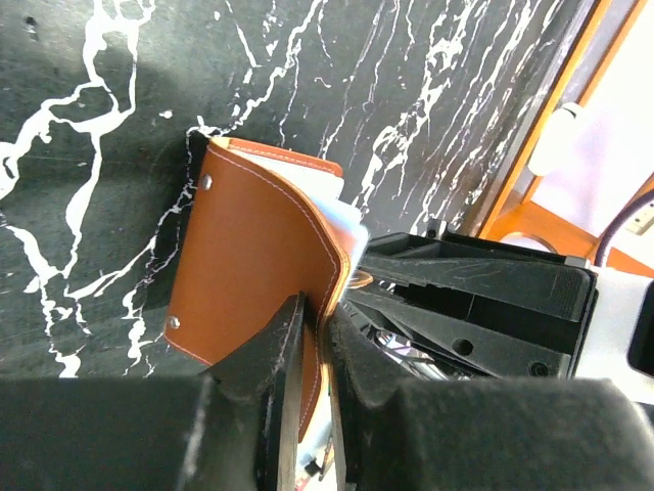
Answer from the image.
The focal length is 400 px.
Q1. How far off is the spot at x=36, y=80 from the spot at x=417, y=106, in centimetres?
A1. Around 23.2 cm, point to point.

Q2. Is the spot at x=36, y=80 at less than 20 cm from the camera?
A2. Yes

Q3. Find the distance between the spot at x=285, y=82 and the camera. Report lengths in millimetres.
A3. Around 182 mm.

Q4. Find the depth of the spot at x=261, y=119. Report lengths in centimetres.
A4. About 18.5 cm.

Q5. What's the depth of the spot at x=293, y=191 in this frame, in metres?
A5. It's 0.139 m away.

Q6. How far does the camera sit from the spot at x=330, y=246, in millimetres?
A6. Approximately 129 mm.

